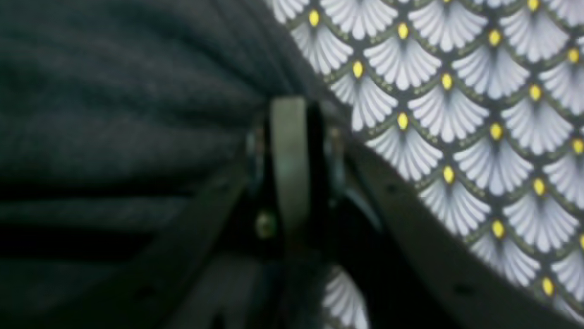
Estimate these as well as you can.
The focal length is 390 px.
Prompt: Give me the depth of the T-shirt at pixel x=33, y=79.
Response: 13.8 centimeters

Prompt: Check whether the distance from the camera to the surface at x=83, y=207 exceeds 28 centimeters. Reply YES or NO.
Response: NO

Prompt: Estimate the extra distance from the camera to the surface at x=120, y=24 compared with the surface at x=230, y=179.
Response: 5.1 centimeters

